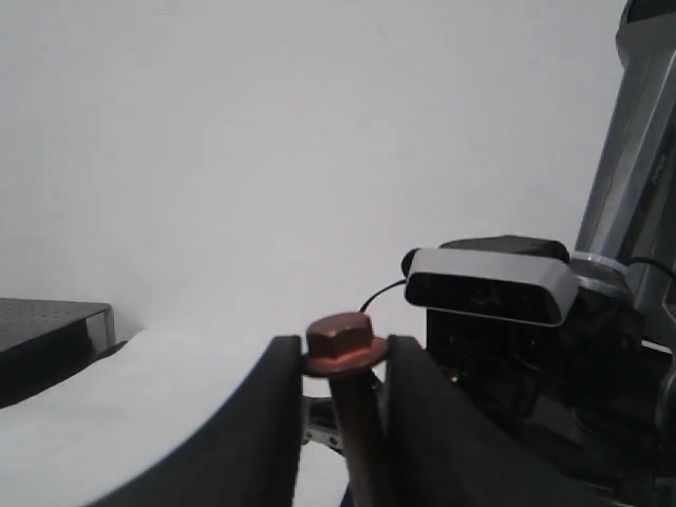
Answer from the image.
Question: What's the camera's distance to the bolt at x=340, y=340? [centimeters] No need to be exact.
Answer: 11 cm

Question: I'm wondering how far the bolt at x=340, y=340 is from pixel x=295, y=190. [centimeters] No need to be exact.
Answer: 70 cm

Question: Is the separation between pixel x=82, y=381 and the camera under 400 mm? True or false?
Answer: False

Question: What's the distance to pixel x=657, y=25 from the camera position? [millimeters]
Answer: 372 mm

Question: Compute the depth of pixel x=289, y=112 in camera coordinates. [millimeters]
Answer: 786 mm

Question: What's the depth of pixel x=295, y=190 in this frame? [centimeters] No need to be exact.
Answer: 80 cm

